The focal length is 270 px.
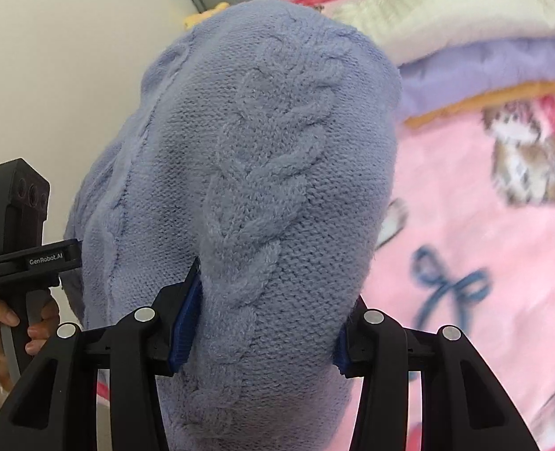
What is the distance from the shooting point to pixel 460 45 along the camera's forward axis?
320 mm

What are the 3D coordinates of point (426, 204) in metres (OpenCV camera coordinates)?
(0.232, -0.028, 0.380)

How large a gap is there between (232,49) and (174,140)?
47mm

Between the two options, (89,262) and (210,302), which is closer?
(210,302)

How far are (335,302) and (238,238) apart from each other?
3.7 centimetres

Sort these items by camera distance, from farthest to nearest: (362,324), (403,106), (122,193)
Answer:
1. (403,106)
2. (122,193)
3. (362,324)

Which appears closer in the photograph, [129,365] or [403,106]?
[129,365]

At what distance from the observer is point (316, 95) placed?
89mm

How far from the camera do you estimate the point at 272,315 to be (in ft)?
0.273

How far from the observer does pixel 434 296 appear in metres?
0.313

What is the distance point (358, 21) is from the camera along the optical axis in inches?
15.13

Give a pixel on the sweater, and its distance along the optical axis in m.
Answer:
(260, 183), 0.087 m

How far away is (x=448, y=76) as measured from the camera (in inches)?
13.96

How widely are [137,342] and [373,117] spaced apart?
0.109 meters

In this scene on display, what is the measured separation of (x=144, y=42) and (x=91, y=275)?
4.545 ft

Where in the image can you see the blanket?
(504, 272)

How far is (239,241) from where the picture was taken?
86mm

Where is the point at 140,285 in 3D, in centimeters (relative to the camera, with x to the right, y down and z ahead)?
(-5.6, 2.6, 10.2)

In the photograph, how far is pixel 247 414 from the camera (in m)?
0.083
